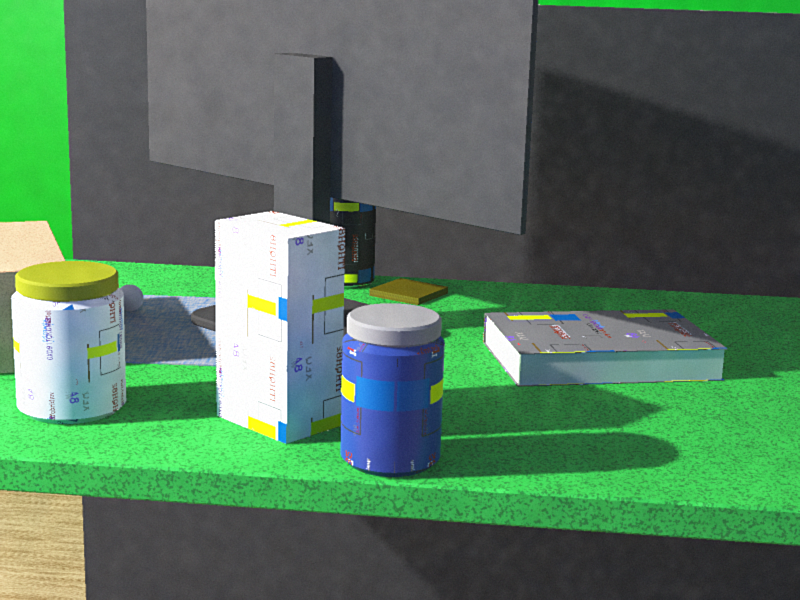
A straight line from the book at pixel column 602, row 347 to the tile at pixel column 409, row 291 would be 33 cm long.
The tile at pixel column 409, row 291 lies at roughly 148 cm from the camera.
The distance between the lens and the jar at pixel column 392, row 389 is 96 cm.
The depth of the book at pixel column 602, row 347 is 121 cm.
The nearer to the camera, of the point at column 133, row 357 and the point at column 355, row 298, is the point at column 133, row 357.
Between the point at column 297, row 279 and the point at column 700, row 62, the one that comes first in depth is the point at column 297, row 279.
